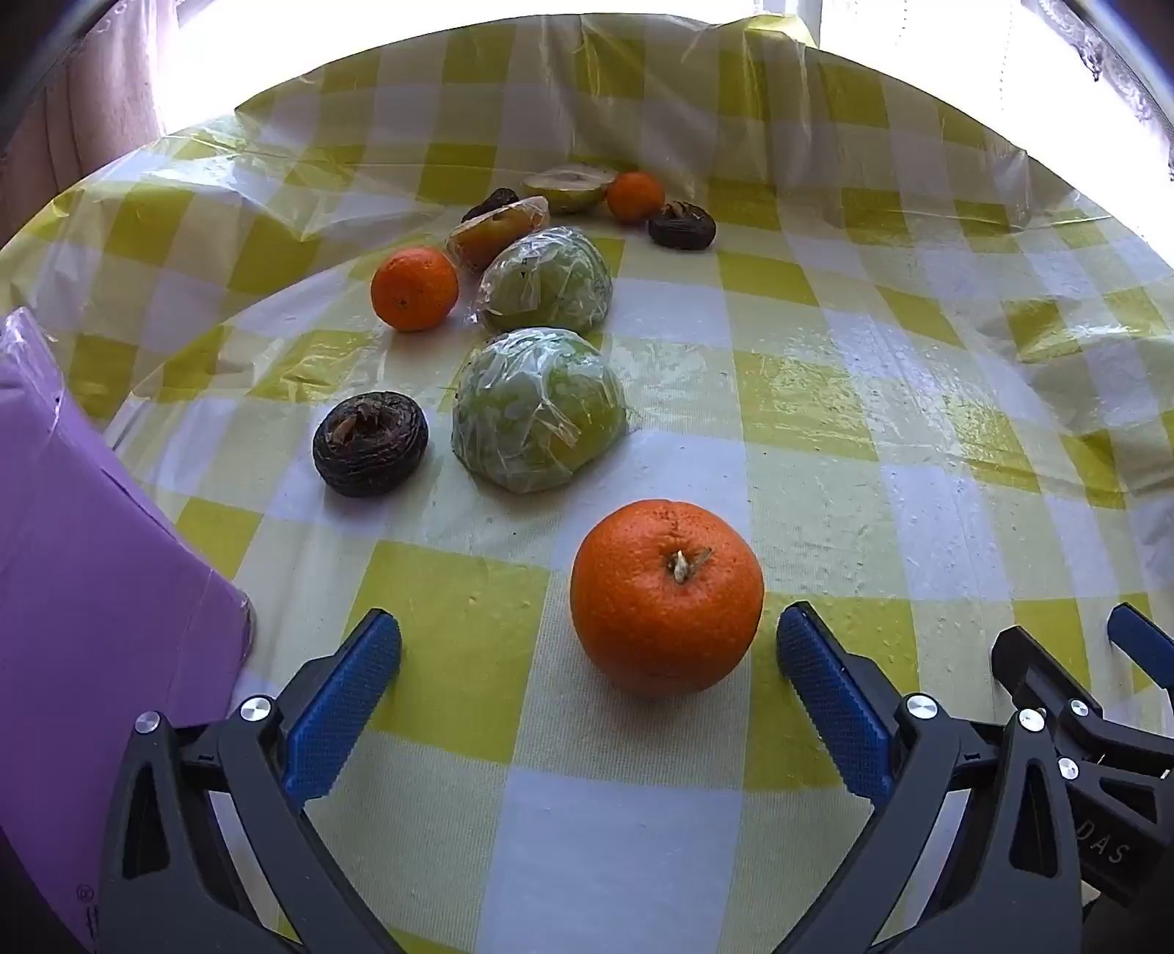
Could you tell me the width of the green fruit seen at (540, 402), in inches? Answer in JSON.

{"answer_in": 2.2}

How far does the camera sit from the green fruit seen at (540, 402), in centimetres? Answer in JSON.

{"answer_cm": 12.6}

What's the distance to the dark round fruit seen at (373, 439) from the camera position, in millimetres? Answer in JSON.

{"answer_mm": 132}

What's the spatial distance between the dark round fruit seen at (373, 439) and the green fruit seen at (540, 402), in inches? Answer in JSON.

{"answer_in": 2.2}

